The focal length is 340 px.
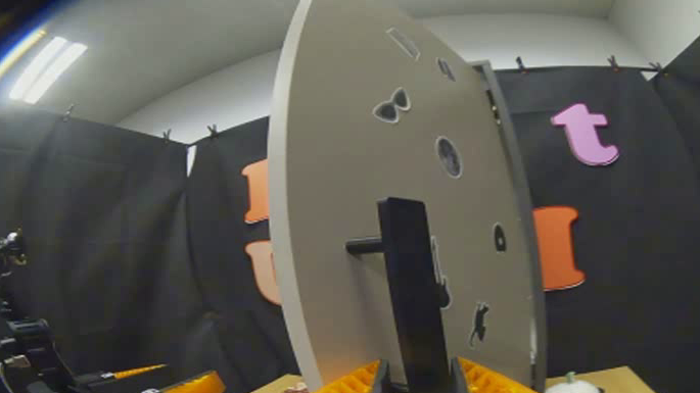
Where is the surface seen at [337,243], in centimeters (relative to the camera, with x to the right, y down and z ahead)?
(-0.6, 2.4, 14.8)

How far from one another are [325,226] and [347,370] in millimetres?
74

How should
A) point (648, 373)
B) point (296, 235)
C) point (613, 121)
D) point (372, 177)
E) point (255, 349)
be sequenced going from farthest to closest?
point (255, 349)
point (613, 121)
point (648, 373)
point (372, 177)
point (296, 235)

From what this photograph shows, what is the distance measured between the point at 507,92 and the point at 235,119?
1.689m

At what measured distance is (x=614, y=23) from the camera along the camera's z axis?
1485 mm

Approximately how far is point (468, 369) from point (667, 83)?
136.0cm

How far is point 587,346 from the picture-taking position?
66.8 cm

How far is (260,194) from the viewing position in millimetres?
1283

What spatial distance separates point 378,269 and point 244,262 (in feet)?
3.865

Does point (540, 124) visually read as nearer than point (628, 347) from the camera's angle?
No

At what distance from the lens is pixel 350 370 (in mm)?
125

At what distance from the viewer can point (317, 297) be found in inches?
5.11

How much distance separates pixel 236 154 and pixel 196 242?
1.541ft

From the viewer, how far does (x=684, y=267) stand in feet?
1.885

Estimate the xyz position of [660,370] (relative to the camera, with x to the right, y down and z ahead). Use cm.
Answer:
(94.9, 59.7, 51.2)

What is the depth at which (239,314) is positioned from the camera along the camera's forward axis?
118.6 cm

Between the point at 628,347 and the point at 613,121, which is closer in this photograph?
the point at 628,347

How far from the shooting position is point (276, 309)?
114.0cm

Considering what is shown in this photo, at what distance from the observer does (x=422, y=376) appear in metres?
0.121

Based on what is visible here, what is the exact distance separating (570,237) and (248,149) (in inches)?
51.40

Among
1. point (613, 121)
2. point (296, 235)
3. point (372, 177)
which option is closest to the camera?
point (296, 235)

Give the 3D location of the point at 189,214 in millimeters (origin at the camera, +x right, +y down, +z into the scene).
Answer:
(-749, 71, 1378)

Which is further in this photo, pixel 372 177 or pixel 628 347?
pixel 628 347
